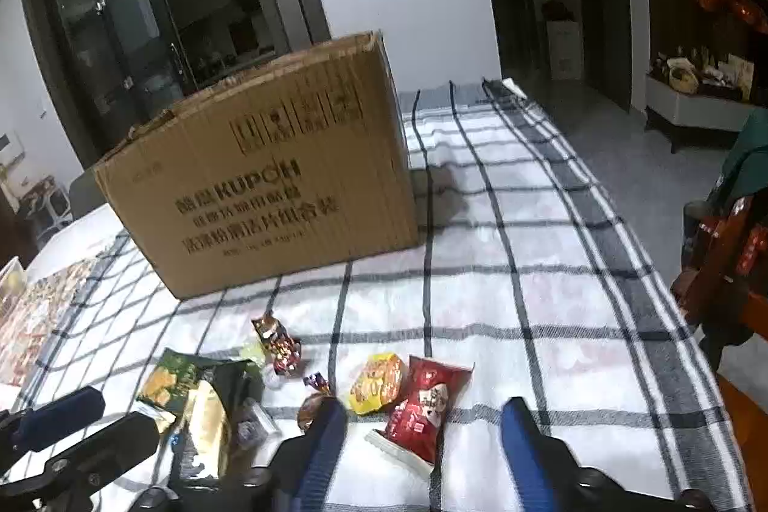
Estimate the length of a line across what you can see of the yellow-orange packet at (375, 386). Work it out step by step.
Actual span ~ 3.6 cm
Edges: (364, 415), (389, 352)
Span in the image = sqrt((389 - 364)**2 + (415 - 352)**2) = 68 px
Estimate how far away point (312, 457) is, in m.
0.086
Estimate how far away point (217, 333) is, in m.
0.261
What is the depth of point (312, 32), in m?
1.084
